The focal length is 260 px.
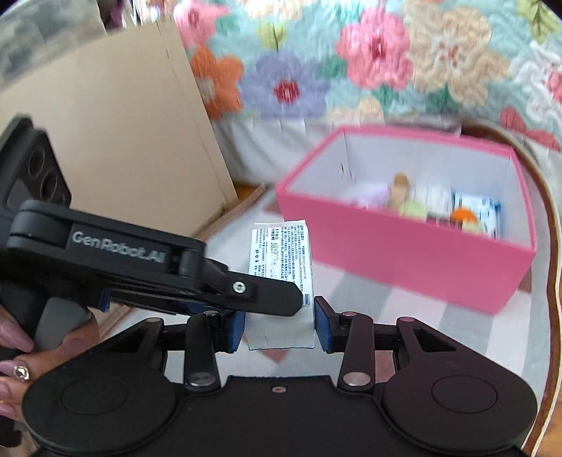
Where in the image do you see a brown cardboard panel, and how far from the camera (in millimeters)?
[123,140], 321 millimeters

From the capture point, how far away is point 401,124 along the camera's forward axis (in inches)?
16.09

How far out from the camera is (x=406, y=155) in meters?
0.387

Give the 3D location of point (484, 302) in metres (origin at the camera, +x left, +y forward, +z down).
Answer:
(-0.231, 0.221, 0.081)

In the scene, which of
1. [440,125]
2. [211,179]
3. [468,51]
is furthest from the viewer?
[211,179]

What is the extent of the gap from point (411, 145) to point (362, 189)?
0.118 metres

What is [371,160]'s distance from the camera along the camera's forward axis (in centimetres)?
43.7

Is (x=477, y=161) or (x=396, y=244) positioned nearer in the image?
(x=396, y=244)

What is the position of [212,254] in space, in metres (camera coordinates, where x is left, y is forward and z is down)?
(0.108, 0.405, 0.041)

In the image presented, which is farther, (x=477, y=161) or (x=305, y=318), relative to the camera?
(x=477, y=161)

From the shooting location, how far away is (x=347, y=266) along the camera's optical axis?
331 mm

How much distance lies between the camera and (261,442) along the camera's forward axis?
3.6 cm

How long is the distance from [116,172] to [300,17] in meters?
0.416

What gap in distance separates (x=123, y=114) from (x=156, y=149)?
3.18 inches

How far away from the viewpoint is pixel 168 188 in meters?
0.406

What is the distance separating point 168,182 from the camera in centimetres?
40.2

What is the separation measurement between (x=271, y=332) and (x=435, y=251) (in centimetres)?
20.0

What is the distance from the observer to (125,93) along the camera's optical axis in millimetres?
299
